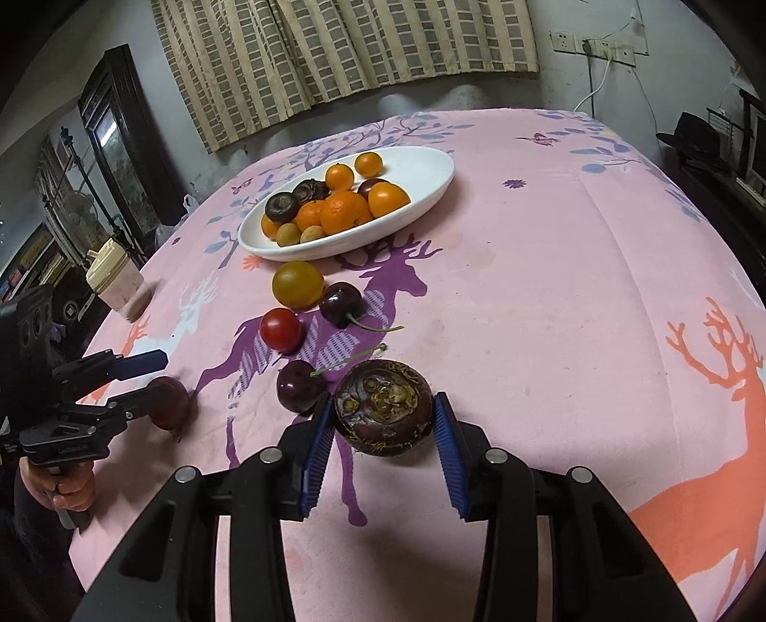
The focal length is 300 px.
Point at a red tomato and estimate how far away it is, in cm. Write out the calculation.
Position in the image: (280, 329)
Opposite edges: (269, 310), (293, 351)
Span in the image = sqrt((293 - 269)^2 + (351 - 310)^2) = 48 px
Physical span ≈ 3.3 cm
Distance from the camera = focal length * physical span / span in the image = 300 * 3.3 / 48 = 20.6 cm
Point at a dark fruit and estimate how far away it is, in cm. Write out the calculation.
Position in the image: (381, 398)
Opposite edges: (335, 407), (432, 407)
Span in the image = 432 - 335 = 97 px
Physical span ≈ 3.8 cm
Distance from the camera = focal length * physical span / span in the image = 300 * 3.8 / 97 = 11.8 cm
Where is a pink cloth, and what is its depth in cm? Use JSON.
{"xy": [535, 292], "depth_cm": 17.3}
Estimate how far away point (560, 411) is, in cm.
12.2
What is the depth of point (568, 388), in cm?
12.8
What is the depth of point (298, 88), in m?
0.715
